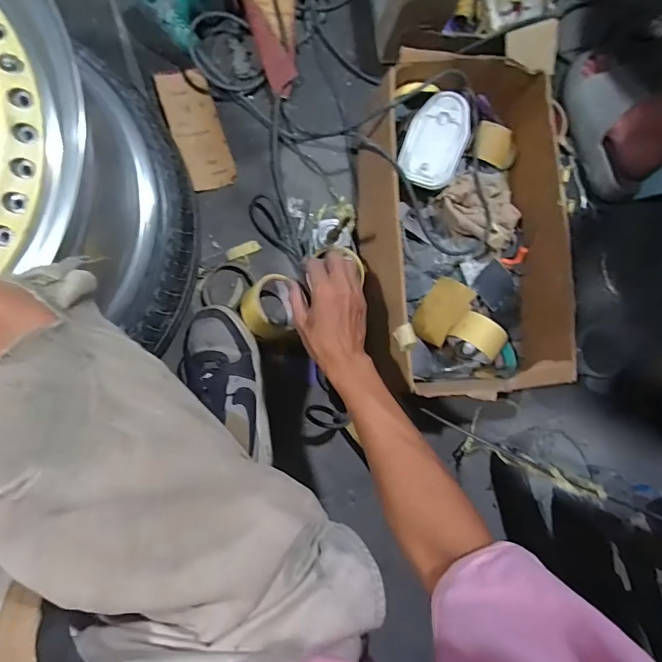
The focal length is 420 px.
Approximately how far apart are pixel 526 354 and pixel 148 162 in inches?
24.73

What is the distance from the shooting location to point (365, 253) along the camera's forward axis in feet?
2.196

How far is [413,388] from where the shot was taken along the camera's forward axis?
1.952 ft

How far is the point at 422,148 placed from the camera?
25.98 inches

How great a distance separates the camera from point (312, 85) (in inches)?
28.22

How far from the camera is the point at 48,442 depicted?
0.228 metres

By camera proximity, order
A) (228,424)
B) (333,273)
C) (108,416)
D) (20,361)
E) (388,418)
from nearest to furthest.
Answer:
(20,361) < (108,416) < (388,418) < (333,273) < (228,424)

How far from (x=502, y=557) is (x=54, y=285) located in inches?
14.33

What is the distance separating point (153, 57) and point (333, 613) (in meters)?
0.795

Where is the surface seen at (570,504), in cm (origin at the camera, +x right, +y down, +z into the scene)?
(34.7, 25.2, 61.5)

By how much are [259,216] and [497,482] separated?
61.1 cm

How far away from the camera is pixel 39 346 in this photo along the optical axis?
0.235m

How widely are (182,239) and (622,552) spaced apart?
69.8 cm

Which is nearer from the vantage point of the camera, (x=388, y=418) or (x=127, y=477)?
(x=127, y=477)

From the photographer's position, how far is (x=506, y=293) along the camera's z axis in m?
0.692

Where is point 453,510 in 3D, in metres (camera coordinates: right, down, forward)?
(0.110, 0.161, 0.383)

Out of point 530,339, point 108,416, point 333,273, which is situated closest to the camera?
point 108,416

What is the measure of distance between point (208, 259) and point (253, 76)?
317 millimetres

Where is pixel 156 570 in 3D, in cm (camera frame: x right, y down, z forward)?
(-11.0, 15.0, 26.8)

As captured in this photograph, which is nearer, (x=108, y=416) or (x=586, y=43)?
(x=108, y=416)

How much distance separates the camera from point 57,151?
35.9 centimetres

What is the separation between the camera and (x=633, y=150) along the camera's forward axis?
0.699 meters

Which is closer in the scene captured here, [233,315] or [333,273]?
[333,273]
